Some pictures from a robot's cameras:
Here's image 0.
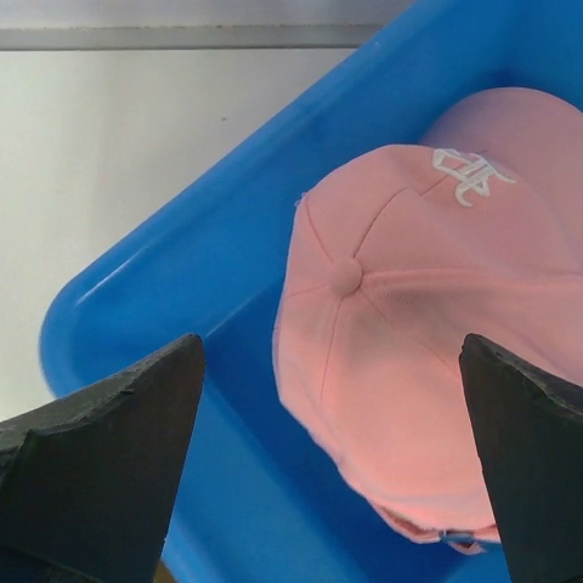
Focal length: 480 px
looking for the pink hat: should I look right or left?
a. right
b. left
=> a. right
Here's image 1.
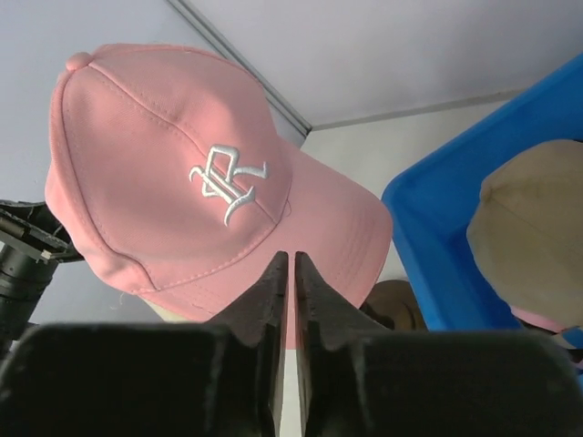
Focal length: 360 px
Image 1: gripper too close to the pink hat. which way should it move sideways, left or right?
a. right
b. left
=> a. right
